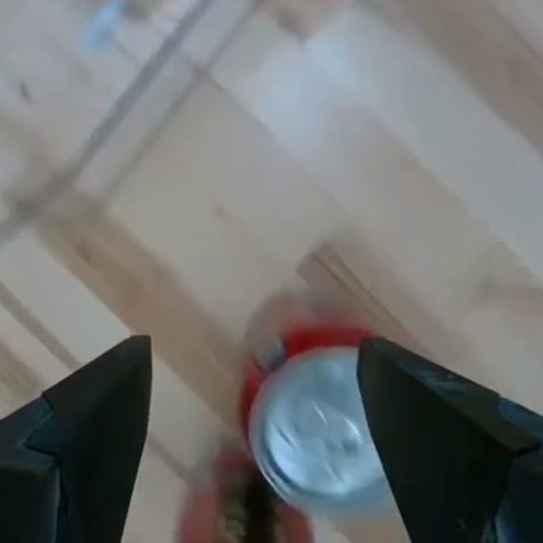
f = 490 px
Q: What's the left-right, up-down, front-back correction to get the jaws on the red can at <319, 438>? Round it. Use a full sentence.
A: For the tool tip to get to the red can at <319, 438>, move it 2 centimetres to the right, 5 centimetres down and 3 centimetres forward.
